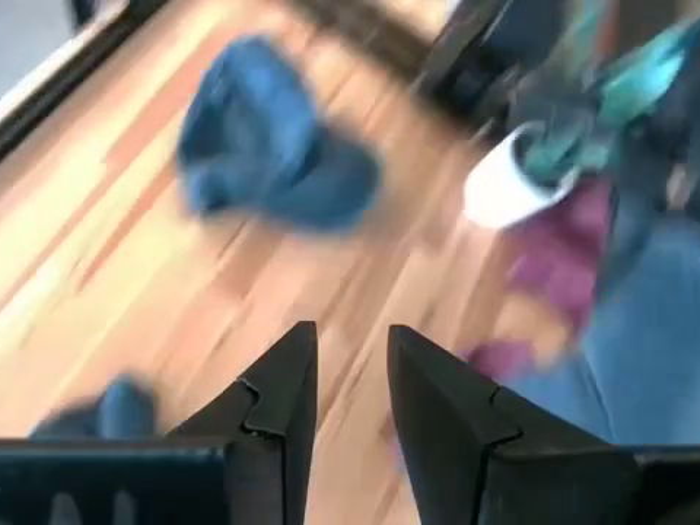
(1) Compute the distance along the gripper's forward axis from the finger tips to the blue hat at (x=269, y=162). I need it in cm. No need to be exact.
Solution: Approximately 40 cm.
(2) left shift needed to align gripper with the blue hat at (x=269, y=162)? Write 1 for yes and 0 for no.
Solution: 1
